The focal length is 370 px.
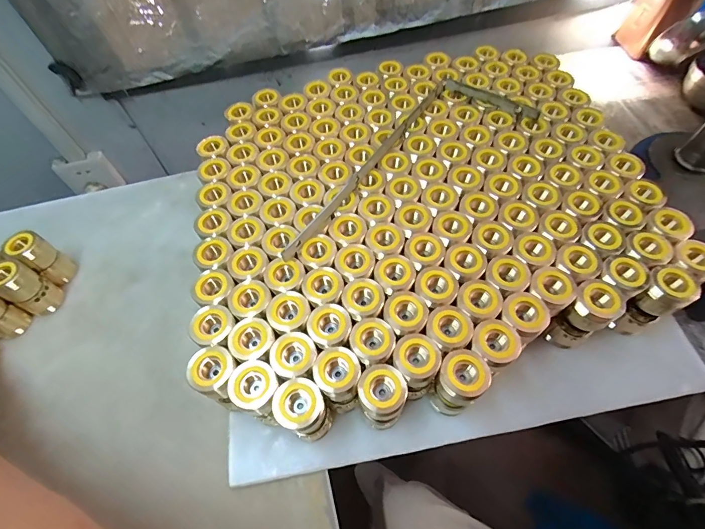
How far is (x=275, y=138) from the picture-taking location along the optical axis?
0.487 m

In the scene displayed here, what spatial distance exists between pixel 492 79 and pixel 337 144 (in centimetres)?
24.7

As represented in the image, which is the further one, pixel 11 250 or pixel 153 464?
pixel 11 250

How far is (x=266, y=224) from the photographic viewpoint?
41.3 centimetres

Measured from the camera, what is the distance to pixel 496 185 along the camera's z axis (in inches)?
16.69

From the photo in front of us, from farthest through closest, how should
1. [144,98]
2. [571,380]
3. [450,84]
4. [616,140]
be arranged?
[144,98] → [450,84] → [616,140] → [571,380]

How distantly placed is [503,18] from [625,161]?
391 millimetres

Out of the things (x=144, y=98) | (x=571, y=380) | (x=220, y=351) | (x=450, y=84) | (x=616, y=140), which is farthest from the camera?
(x=144, y=98)

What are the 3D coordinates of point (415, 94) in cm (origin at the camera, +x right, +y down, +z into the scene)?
(8.7, -23.4, 51.0)

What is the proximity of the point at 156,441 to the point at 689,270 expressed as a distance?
547 mm

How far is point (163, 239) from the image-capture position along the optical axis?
0.516 m

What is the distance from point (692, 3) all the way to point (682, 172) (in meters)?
0.316

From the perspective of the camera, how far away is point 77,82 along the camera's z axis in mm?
584

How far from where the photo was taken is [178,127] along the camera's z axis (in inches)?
26.93

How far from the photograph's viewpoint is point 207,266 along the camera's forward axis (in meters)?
0.389

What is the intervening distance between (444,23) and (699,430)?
72.5 cm

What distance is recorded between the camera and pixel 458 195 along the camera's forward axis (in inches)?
16.56

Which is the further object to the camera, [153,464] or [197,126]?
[197,126]

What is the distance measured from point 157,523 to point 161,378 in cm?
13.9

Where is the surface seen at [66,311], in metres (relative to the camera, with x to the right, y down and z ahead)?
(-0.365, 0.059, 0.476)

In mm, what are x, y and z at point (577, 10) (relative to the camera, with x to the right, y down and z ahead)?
(398, -450, 656)

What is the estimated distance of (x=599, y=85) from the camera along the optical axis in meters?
0.717

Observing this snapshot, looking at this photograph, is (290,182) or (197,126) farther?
(197,126)
